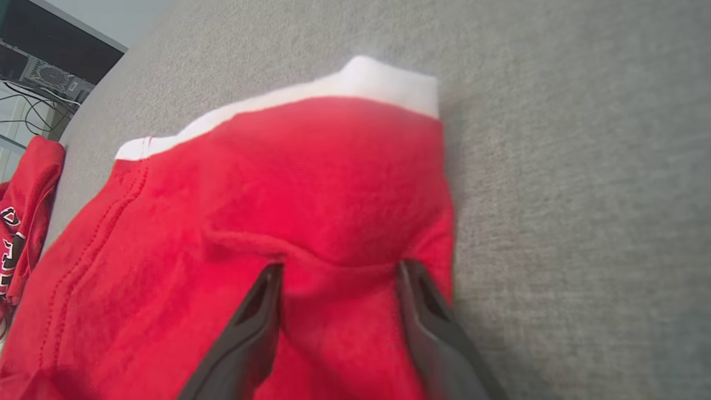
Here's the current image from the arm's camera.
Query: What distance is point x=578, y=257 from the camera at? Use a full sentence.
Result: In camera coordinates, point x=578, y=257 has a depth of 7.4 cm.
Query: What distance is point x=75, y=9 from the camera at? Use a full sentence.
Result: In camera coordinates, point x=75, y=9 has a depth of 69.5 cm.
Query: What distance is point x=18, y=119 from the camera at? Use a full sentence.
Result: In camera coordinates, point x=18, y=119 has a depth of 183.1 cm.
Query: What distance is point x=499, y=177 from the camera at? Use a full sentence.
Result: In camera coordinates, point x=499, y=177 has a depth of 8.8 cm.
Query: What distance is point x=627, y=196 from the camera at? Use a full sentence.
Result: In camera coordinates, point x=627, y=196 has a depth of 7.3 cm.
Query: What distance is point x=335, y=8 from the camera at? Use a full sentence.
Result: In camera coordinates, point x=335, y=8 has a depth of 14.9 cm.
